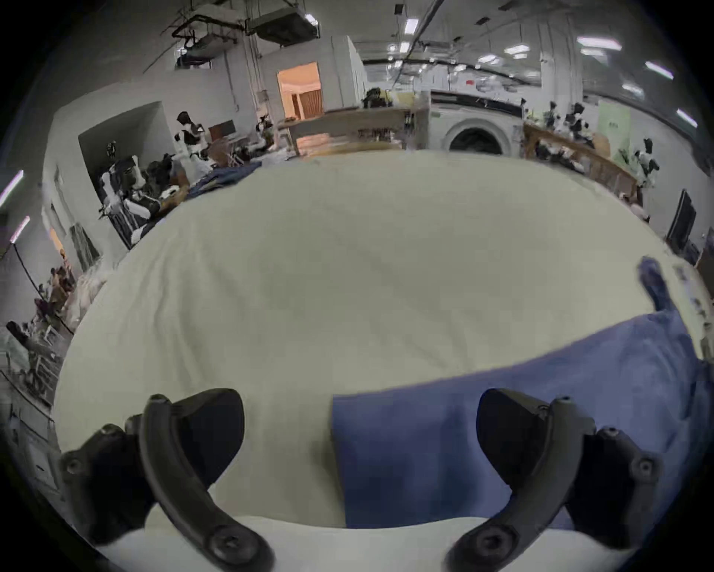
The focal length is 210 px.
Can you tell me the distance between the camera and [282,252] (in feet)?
0.764

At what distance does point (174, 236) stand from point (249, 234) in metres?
0.252

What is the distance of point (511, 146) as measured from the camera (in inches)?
33.20

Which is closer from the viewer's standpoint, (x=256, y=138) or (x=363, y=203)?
(x=363, y=203)

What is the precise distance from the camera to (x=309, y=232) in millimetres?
256

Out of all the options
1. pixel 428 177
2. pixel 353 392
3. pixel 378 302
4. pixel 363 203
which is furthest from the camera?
pixel 428 177

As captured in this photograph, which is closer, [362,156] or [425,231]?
[425,231]

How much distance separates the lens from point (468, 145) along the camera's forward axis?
929mm

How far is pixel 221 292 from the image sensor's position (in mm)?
196

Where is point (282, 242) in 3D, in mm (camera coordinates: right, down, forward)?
(-93, -54, 247)

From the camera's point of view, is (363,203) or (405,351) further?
(363,203)

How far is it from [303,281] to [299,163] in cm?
58.6

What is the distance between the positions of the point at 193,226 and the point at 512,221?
0.576 metres

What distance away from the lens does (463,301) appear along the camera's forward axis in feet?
0.518

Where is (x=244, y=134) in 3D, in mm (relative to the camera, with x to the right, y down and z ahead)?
(-2848, -3831, 3946)

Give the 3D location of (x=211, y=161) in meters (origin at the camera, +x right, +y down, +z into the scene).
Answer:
(-2.264, -1.947, 2.395)

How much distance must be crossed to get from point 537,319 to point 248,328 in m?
0.243

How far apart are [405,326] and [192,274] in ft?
0.887

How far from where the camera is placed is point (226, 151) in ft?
9.810

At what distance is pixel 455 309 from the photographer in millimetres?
153

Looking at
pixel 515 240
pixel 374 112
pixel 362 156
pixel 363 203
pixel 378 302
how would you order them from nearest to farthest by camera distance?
pixel 378 302 → pixel 515 240 → pixel 363 203 → pixel 362 156 → pixel 374 112

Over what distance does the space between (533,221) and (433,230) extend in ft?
0.574

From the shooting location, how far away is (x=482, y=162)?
47.7 cm
